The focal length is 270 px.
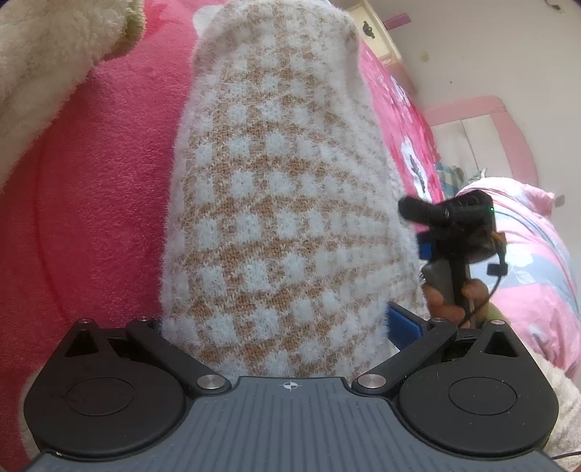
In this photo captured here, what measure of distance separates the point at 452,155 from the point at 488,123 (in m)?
0.307

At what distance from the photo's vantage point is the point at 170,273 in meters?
0.096

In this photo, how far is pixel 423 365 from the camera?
0.070 metres

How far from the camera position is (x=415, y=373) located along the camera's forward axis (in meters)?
0.062

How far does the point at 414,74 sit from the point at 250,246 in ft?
5.990

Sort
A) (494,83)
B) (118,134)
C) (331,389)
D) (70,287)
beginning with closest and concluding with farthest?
(331,389) < (70,287) < (118,134) < (494,83)

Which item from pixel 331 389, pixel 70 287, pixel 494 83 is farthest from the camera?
pixel 494 83

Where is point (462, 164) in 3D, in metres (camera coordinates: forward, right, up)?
(1.163, 0.879, 0.383)

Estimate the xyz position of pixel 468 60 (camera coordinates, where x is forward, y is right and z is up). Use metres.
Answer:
(1.124, 1.082, 1.091)

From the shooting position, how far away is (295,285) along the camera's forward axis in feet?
0.317

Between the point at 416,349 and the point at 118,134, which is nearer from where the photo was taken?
the point at 416,349

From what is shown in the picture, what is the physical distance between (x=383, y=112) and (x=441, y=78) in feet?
3.869

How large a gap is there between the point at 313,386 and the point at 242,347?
0.108ft

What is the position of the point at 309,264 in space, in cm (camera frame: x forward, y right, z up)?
(10.1, 0.7, -0.9)

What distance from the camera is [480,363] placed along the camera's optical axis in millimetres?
60

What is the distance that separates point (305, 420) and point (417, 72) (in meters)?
1.882

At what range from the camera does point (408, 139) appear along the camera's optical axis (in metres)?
0.784

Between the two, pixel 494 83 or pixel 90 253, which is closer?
pixel 90 253

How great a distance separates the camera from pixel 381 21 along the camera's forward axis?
109.0cm

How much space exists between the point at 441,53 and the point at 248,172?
1.877m

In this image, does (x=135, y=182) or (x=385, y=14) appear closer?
(x=135, y=182)

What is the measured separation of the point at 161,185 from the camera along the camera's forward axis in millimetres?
137

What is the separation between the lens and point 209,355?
84 millimetres
